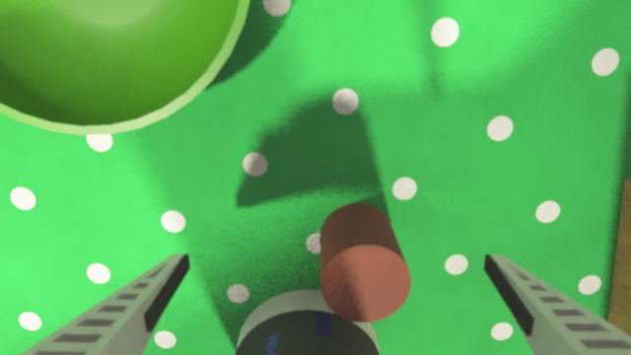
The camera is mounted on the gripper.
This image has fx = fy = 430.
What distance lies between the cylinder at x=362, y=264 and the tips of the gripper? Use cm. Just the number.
1.0
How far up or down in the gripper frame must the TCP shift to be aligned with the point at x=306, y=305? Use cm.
down by 3.7
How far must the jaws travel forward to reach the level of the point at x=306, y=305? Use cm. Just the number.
2.8
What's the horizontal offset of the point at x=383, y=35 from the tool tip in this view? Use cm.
right by 1.7
